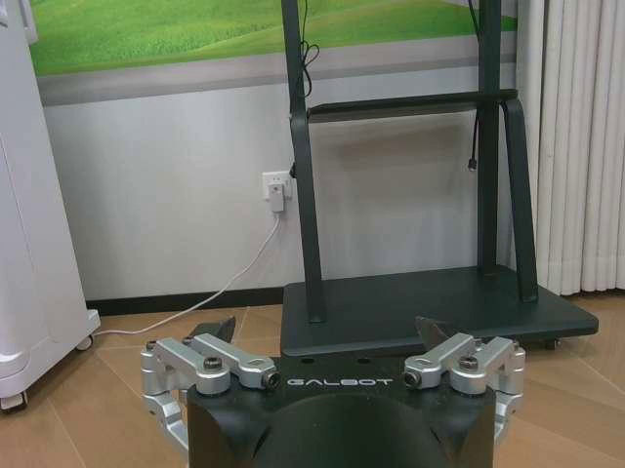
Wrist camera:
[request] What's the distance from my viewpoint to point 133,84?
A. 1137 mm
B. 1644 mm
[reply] A
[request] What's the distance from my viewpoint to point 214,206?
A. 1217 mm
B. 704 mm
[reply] A
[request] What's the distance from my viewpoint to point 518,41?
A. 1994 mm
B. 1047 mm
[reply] B
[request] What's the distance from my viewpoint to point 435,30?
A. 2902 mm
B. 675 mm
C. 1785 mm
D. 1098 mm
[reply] D
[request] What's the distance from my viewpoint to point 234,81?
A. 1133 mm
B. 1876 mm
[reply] A
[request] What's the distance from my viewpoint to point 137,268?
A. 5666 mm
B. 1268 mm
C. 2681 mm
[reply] B
